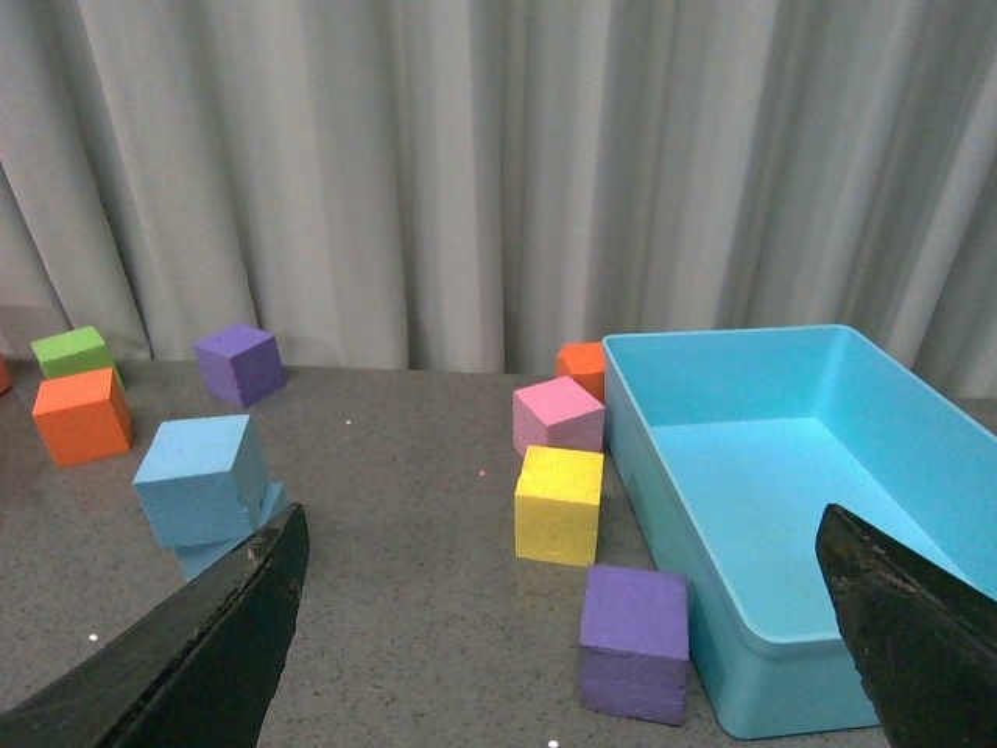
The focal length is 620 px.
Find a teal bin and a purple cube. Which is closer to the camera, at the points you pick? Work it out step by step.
Teal bin: pixel (742, 429), depth ≈ 60.8 cm
Purple cube: pixel (634, 614), depth ≈ 35.0 cm
Comparison: 35.0 < 60.8
Answer: purple cube
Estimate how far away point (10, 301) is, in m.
0.704
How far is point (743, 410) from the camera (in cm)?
61.5
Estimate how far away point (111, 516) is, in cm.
51.1
